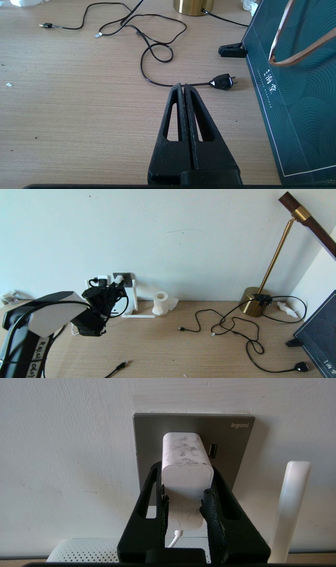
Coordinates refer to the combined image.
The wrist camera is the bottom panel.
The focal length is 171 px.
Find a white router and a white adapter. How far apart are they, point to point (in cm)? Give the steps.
White router: at (84, 548), depth: about 20.2 cm
White adapter: at (187, 457), depth: about 10.2 cm
Gap across the image: about 14.9 cm
Depth gap = 20.2 - 10.2 = 10.0 cm
Straight-line distance = sqrt(gap across the image^2 + depth gap^2) = sqrt(14.9^2 + 10.0^2) = 17.9 cm
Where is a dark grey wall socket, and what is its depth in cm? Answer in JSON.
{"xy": [230, 444], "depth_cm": 13.7}
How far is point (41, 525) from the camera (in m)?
0.189
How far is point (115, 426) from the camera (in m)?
0.132
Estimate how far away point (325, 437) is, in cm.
15.1
